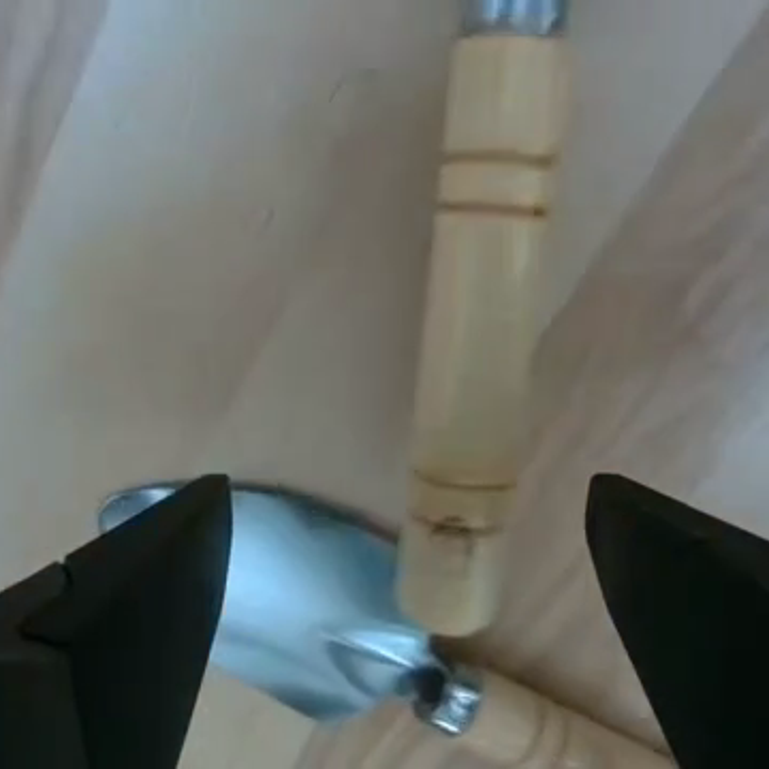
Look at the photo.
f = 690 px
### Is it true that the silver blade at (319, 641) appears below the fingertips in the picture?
Yes.

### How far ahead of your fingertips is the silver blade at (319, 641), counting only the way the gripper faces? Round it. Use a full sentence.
In the pointing direction, the distance still to close between the jaws and the silver blade at (319, 641) is 3 centimetres.

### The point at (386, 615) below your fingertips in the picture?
Yes.

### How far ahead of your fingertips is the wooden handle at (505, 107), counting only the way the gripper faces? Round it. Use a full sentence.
In the pointing direction, the distance still to close between the jaws and the wooden handle at (505, 107) is 3 centimetres.

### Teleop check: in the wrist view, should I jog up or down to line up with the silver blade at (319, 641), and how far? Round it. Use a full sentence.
The up/down move of the end effector in its own frame that lines it up with the silver blade at (319, 641) is 5 centimetres down.

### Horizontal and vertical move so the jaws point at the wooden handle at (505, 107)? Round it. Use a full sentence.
Aiming the tool tip at the wooden handle at (505, 107) without moving forward requires 2 centimetres right and 6 centimetres up.

